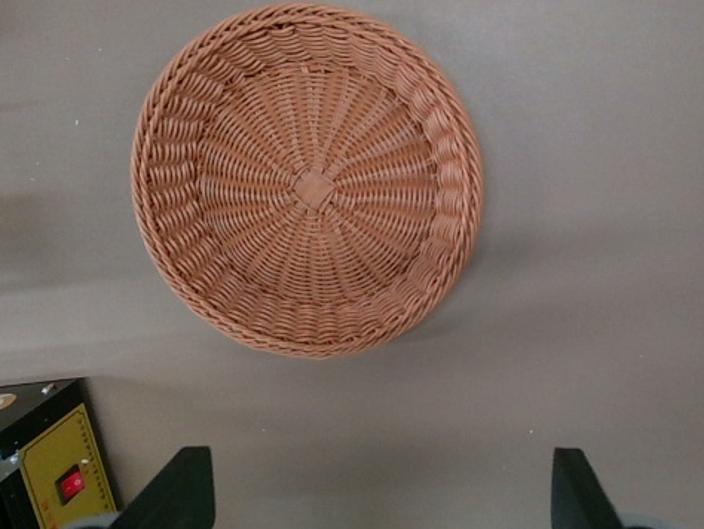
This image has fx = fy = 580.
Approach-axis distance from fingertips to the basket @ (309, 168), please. 0.374 meters ahead.
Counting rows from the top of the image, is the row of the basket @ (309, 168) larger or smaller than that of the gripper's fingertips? The row number is smaller for the basket @ (309, 168).
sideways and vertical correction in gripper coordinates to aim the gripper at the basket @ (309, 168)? It's 0.094 meters to the left and 0.085 meters up.
